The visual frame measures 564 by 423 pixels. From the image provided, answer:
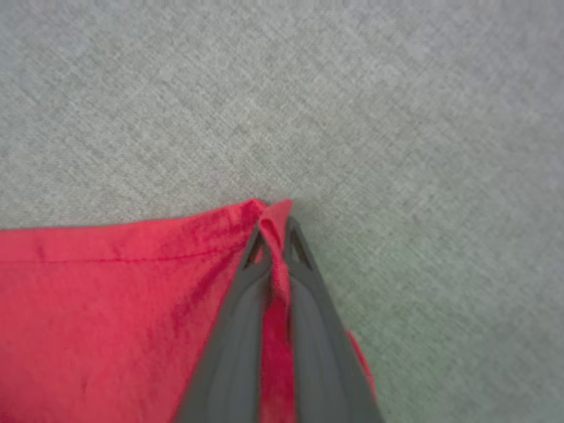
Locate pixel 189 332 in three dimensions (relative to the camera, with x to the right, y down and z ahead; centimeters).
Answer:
(-3.1, 4.0, 9.5)

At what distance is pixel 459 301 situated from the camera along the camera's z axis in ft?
0.340

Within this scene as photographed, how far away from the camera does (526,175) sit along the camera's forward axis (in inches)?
4.14

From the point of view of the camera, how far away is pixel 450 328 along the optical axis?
104 millimetres

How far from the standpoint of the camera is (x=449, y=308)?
4.07 inches

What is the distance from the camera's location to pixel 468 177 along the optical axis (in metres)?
0.102

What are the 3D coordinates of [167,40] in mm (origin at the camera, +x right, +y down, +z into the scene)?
(-38, -57, 92)

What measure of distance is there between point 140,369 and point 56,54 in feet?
0.355

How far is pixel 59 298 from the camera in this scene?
0.300 ft

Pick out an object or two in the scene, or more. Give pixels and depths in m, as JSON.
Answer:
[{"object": "garment", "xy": [76, 305], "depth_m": 0.092}]

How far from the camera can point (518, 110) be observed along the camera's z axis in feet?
0.344

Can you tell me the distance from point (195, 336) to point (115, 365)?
2.9 centimetres

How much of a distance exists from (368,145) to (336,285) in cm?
4.9

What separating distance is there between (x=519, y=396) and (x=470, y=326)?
0.037m

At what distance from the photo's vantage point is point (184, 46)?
0.303 ft
